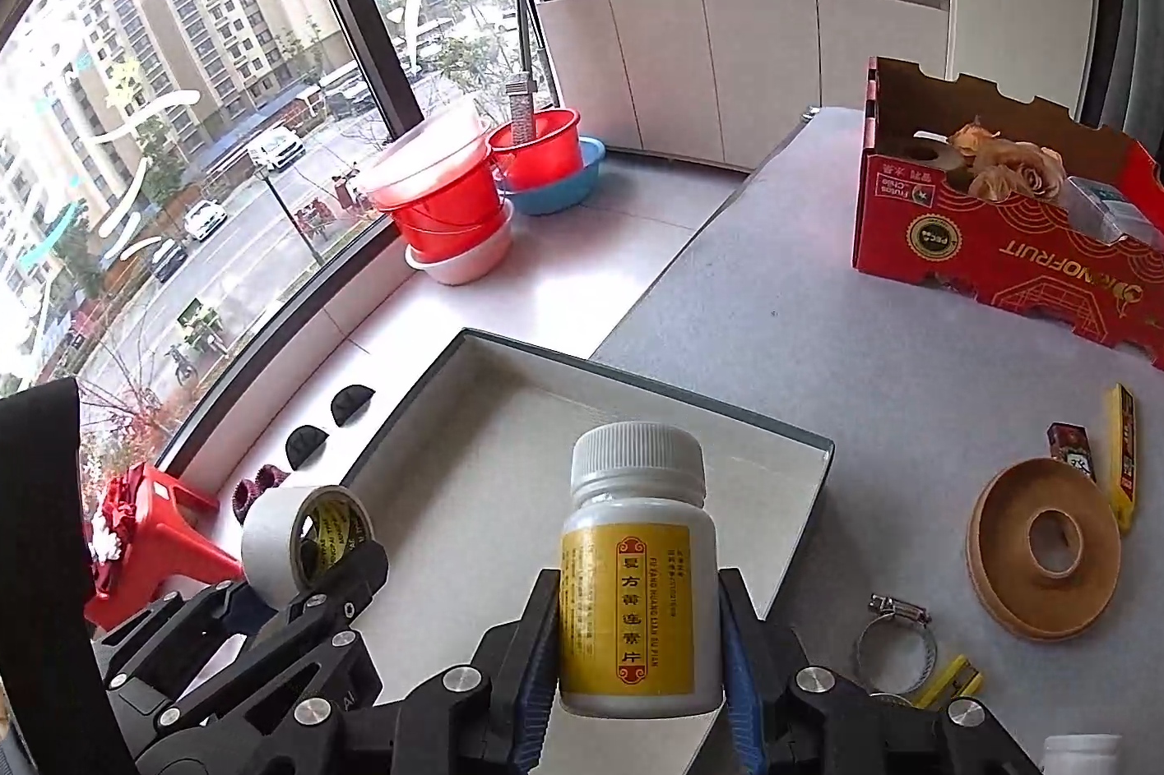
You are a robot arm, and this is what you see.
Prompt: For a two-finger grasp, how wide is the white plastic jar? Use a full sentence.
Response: The white plastic jar has a width of 1.3 inches.

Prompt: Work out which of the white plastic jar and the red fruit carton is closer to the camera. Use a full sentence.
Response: Of the white plastic jar and the red fruit carton, the camera is closer to the white plastic jar.

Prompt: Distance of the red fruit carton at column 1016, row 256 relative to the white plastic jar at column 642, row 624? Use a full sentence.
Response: The distance separating the white plastic jar at column 642, row 624 and the red fruit carton at column 1016, row 256 is roughly 11.7 inches.

